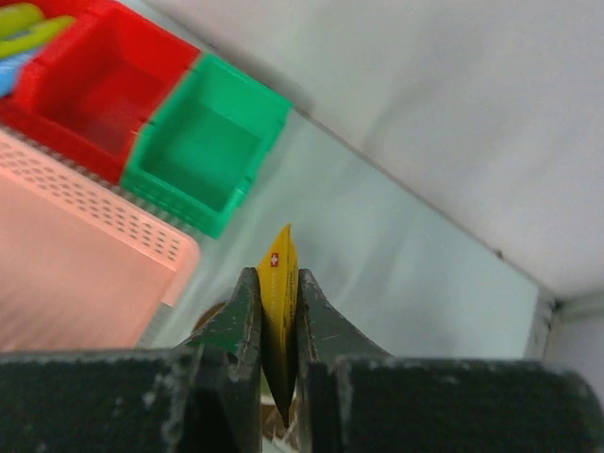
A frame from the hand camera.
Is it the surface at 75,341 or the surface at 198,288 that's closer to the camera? surface at 75,341
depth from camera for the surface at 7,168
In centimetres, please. 39.5
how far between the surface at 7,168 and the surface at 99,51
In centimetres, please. 17.4
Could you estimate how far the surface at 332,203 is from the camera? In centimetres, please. 54.6
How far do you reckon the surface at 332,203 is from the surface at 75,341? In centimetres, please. 34.0
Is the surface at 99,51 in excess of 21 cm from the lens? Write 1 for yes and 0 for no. 1
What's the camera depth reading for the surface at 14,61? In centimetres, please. 41.2
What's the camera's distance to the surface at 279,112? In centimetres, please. 48.4
